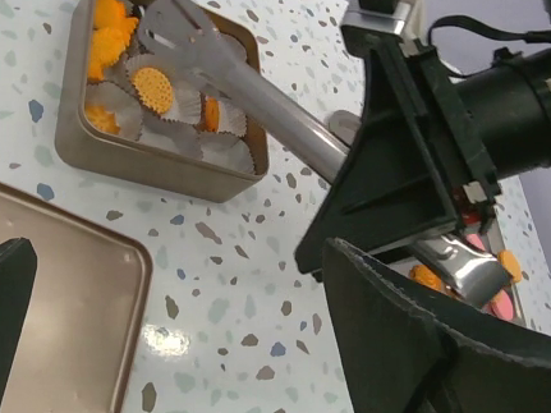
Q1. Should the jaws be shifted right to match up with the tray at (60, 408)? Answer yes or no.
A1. no

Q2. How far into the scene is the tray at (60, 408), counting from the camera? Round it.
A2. around 33 centimeters

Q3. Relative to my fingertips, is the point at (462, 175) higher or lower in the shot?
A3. higher

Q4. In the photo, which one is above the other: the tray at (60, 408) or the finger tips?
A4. the finger tips

